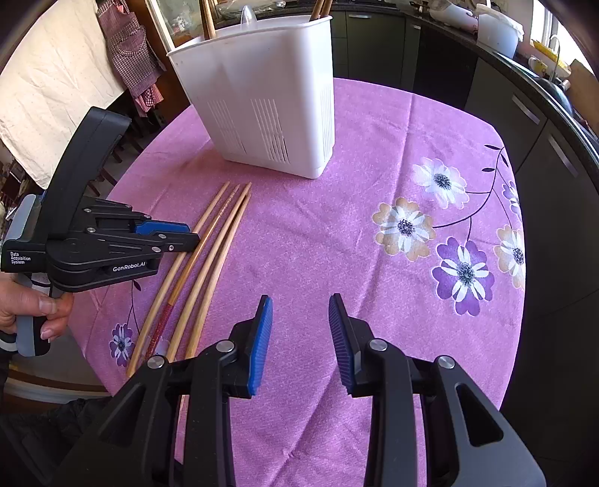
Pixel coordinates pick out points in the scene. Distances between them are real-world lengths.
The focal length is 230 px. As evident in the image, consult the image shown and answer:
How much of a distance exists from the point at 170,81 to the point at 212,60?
48.99 inches

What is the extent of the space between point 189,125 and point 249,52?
281 mm

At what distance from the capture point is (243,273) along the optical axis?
0.197 meters

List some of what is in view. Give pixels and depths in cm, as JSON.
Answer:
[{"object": "white holder", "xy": [270, 101], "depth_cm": 15.5}]

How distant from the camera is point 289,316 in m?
0.176

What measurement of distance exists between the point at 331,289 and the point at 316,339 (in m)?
0.041

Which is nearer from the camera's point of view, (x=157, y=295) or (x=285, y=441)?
(x=285, y=441)

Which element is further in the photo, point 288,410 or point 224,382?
point 288,410

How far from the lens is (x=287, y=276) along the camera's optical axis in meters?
0.190

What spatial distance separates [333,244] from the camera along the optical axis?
19.7 cm

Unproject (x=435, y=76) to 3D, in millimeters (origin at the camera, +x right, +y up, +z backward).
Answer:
(703, 870, -772)

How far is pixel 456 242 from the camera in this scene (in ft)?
0.592

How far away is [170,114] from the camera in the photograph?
1.115 metres

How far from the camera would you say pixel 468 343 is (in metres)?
0.141

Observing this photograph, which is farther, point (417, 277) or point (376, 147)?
point (376, 147)

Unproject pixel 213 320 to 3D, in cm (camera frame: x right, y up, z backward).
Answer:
(-7.1, -6.3, -18.1)

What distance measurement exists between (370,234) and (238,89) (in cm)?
16.9

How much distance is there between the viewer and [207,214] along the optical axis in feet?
0.753
